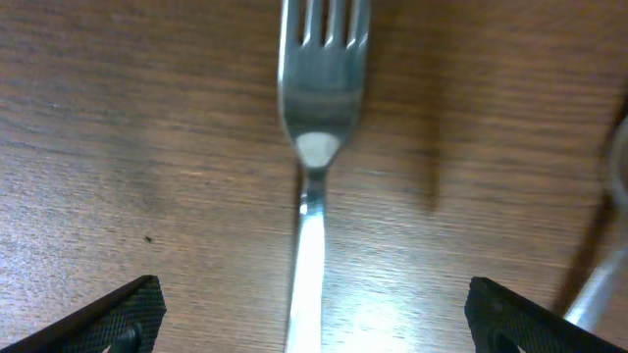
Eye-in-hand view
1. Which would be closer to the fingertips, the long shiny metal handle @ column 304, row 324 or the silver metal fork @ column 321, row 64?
long shiny metal handle
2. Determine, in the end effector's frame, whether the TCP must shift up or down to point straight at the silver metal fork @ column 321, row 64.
up
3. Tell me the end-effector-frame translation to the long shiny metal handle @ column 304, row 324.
left by 0.3 cm; down by 3.7 cm; forward by 2.0 cm
